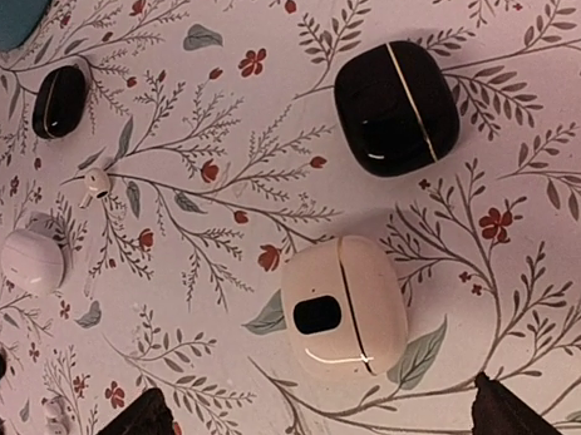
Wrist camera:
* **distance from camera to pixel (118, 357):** 22.1 centimetres
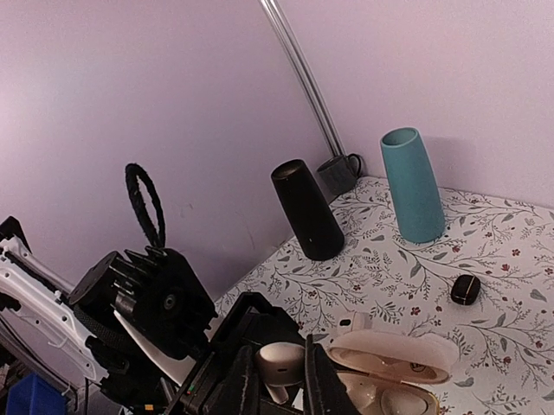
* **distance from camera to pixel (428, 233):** 51.0 centimetres
